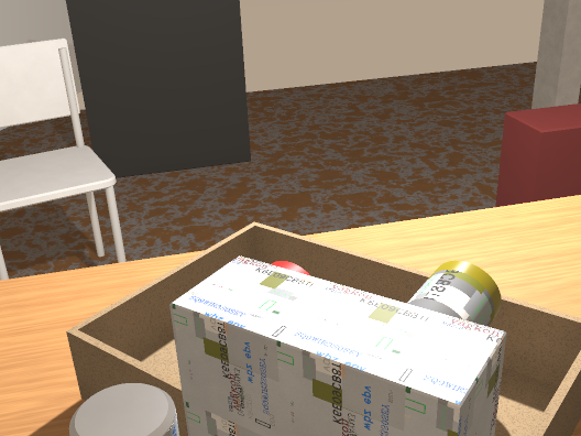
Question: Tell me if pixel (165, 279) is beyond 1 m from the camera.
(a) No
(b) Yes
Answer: a

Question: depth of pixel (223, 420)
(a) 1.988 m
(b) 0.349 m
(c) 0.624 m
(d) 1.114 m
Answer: b

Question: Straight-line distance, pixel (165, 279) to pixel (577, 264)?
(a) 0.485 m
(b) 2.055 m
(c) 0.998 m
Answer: a

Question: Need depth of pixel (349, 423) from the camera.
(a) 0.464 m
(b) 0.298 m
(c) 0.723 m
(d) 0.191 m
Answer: b

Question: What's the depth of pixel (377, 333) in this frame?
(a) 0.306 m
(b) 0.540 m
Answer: a

